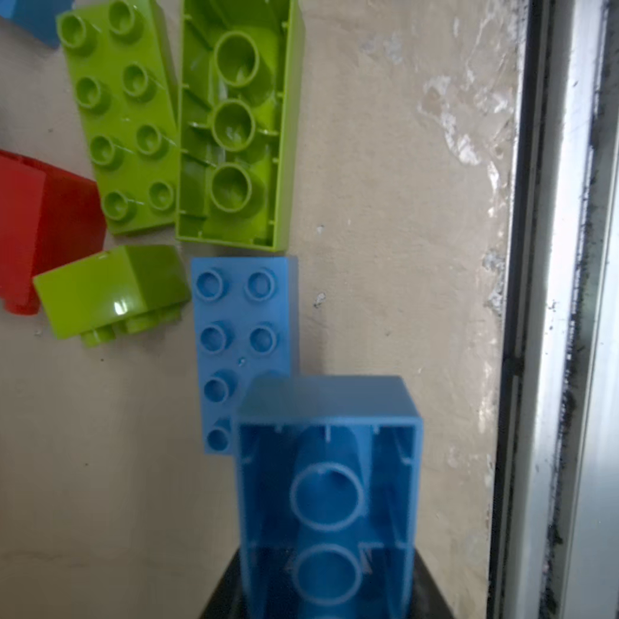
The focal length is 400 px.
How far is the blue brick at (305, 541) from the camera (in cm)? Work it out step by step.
True size ≈ 3.1 cm
Endpoints: (241, 541), (414, 541)
Apparent size = 414 - 241 = 173 px
Distance = focal length * true size / apparent size = 400 * 3.1 / 173 = 7.2 cm
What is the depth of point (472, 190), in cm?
13.1
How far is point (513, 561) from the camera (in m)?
0.16
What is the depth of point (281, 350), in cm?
12.8
